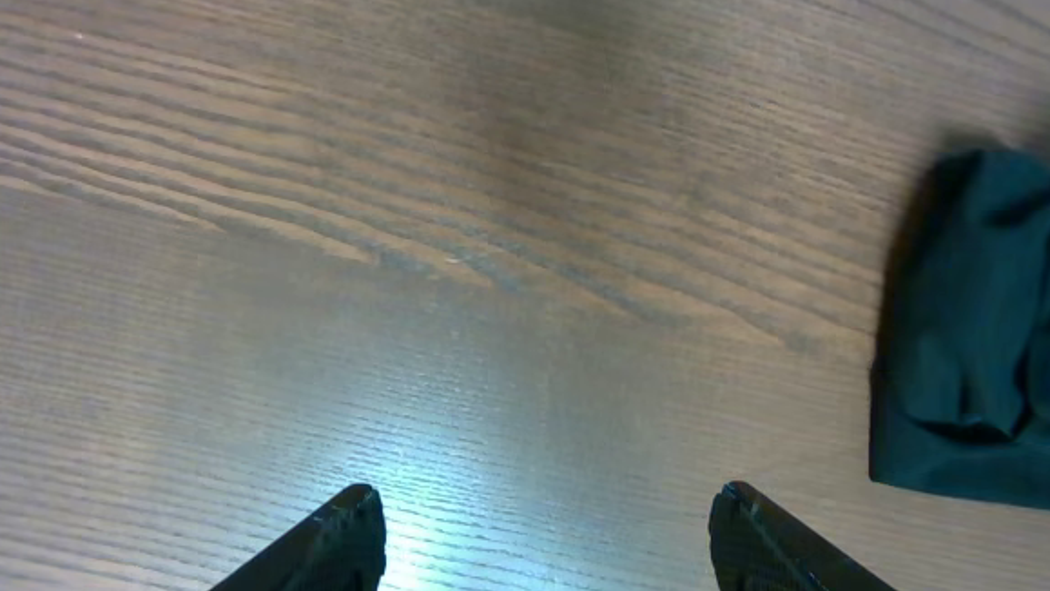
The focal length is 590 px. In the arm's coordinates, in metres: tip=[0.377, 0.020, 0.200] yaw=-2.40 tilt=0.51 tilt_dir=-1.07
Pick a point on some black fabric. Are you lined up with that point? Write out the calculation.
Black fabric: at (1000, 392)
Where the gripper would land: (494, 385)
Error right in the picture ≈ 0.261 m
Error up in the picture ≈ -0.003 m
Picture right, in the arm's axes = (cos(yaw), sin(yaw)) = (cos(-2.40), sin(-2.40)) = (-0.737, -0.675)
Picture up, in the arm's axes = (-sin(yaw), cos(yaw)) = (0.675, -0.737)
Move = error right × picture right + error up × picture up = 0.261 × (-0.737, -0.675) + (-0.003) × (0.675, -0.737) = (-0.194, -0.174) m
Target = tip + move = (0.377, 0.020) + (-0.194, -0.174) = (0.183, -0.154) m
Distance to move = √((-0.194)² + (-0.174)²) = 0.261 m
Lined up (within 0.02 m)? 0.261 ≥ 0.02, so no
